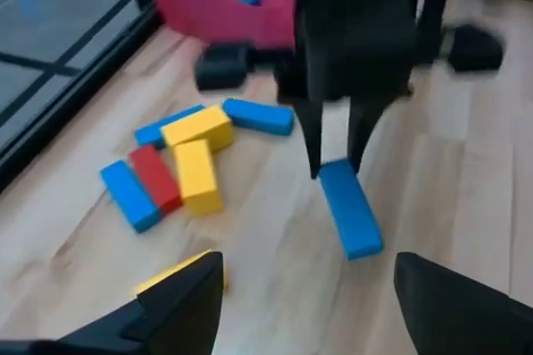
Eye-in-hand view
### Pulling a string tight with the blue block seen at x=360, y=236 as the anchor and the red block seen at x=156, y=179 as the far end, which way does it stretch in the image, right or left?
left

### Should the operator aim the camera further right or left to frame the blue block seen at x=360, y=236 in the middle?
right

